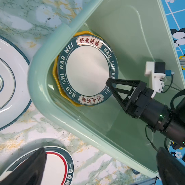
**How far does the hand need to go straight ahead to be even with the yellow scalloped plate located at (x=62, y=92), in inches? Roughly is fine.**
8

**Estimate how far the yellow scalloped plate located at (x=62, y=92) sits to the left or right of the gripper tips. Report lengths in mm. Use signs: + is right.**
-96

